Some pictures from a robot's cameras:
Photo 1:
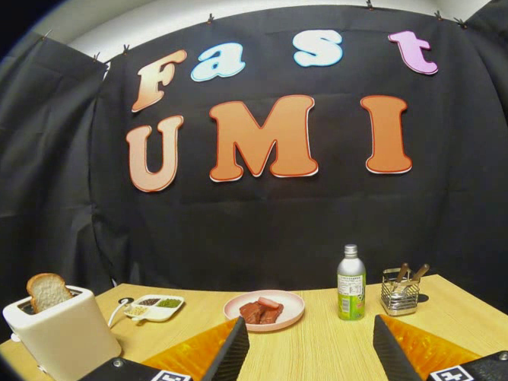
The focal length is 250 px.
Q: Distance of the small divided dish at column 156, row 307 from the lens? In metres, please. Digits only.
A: 0.572
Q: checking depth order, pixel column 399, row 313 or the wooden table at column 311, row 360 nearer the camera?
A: wooden table at column 311, row 360
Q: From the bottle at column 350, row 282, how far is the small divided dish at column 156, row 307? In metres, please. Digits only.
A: 0.507
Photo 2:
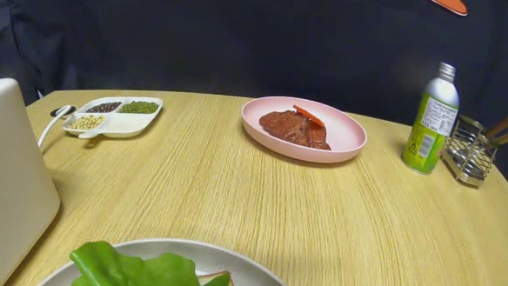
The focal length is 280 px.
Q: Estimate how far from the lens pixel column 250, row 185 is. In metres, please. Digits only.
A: 0.333
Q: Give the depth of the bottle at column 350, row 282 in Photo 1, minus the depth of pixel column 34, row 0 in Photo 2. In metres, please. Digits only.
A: -0.170
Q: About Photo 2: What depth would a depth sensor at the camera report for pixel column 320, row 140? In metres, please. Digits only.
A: 0.430
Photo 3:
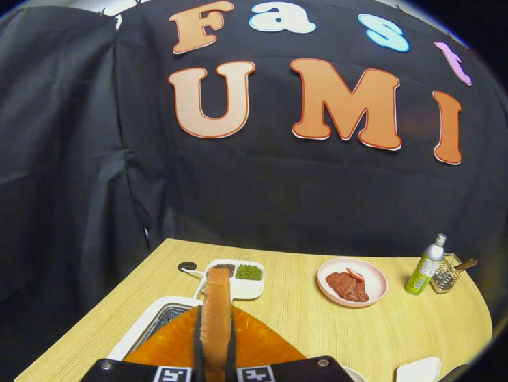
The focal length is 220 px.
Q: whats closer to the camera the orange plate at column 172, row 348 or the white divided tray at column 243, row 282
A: orange plate
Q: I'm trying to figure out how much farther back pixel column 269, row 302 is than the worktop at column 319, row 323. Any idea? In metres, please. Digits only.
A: 0.070
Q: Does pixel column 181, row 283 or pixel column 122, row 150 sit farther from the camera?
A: pixel column 122, row 150
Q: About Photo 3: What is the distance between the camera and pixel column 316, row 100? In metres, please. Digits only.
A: 0.626
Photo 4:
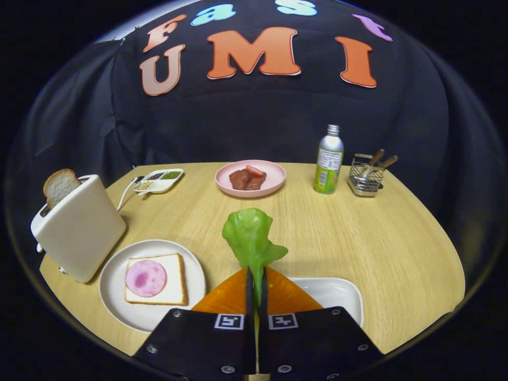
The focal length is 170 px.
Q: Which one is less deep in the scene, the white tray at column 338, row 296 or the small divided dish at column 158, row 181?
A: white tray
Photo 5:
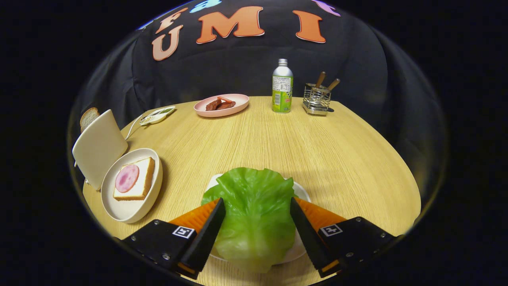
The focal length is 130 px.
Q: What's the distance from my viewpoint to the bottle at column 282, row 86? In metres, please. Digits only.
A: 0.336
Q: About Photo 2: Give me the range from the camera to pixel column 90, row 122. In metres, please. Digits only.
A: 0.420
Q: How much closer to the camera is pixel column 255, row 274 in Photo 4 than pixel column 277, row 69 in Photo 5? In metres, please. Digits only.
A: 0.188
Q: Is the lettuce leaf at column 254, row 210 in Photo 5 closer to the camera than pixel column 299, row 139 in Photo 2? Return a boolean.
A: True
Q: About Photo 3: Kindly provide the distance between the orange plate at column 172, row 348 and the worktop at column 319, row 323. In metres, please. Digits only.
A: 0.432
